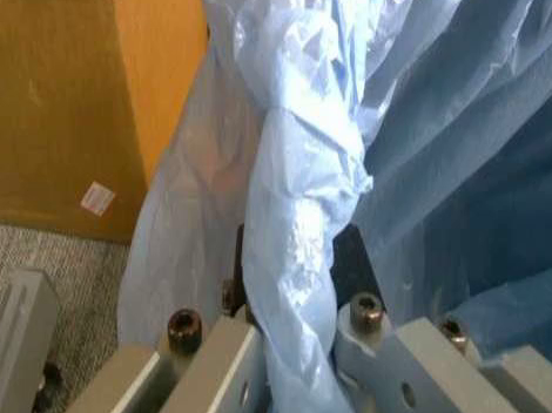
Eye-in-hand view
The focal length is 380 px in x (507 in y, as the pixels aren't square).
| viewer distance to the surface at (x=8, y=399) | 13.9 in |
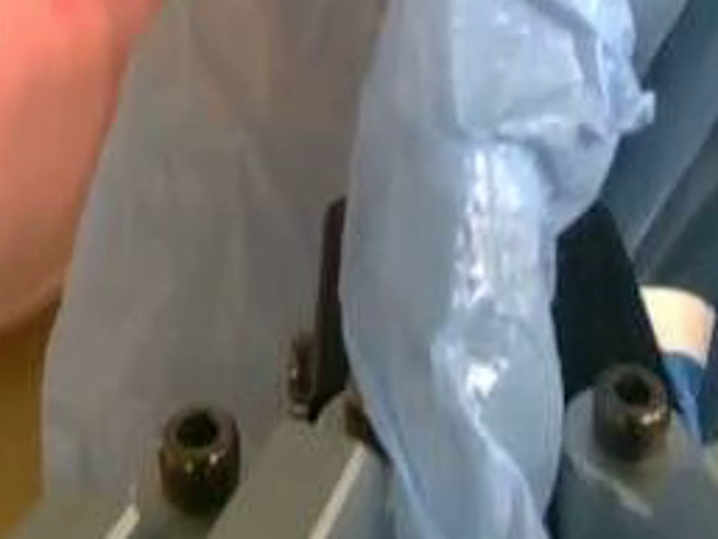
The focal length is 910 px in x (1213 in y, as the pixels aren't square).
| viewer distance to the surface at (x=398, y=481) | 3.6 in |
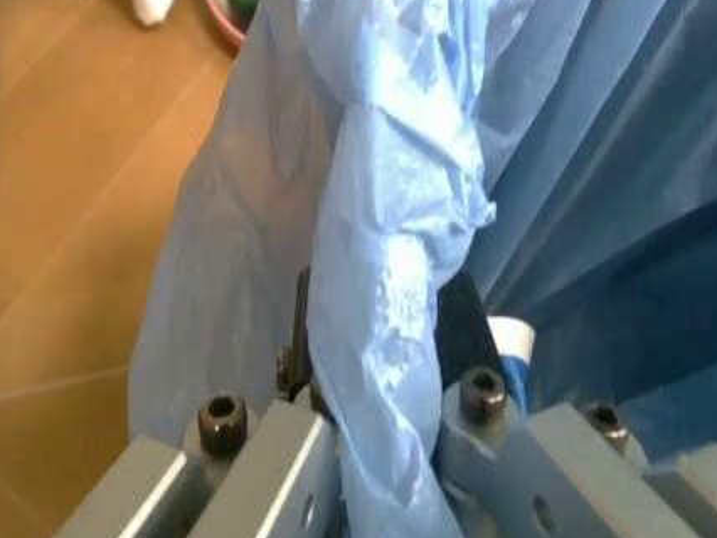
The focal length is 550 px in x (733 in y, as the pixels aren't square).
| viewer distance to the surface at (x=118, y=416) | 17.1 in |
